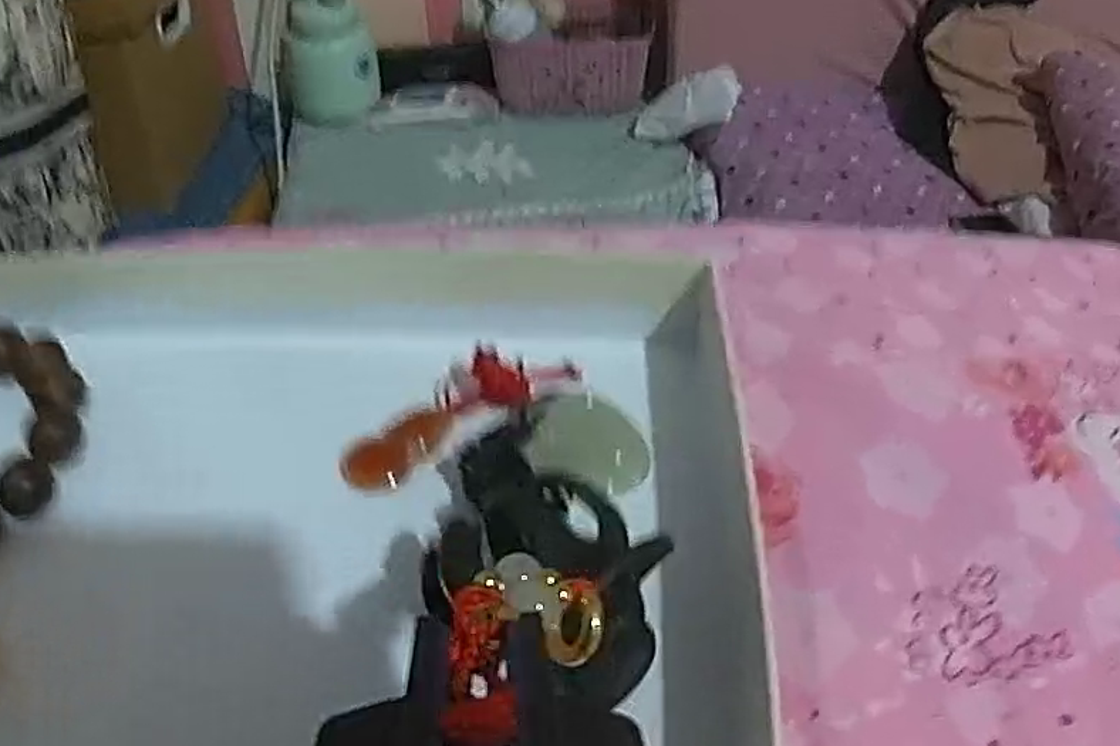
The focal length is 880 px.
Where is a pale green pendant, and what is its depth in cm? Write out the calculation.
Location: (599, 442)
Endpoints: (532, 418), (650, 461)
Apparent size = sqrt((650 - 532)**2 + (461 - 418)**2) = 126 px
Actual size ~ 3.4 cm
Depth = focal length * actual size / apparent size = 880 * 3.4 / 126 = 23.7 cm
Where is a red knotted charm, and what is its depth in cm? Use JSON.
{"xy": [476, 628], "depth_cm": 12.3}
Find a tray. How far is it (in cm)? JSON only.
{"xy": [734, 459], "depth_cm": 20.4}
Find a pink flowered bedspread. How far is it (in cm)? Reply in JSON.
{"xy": [1109, 685], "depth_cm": 16.9}
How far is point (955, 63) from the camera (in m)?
0.822
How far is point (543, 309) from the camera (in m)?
0.268
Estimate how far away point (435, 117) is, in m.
1.011
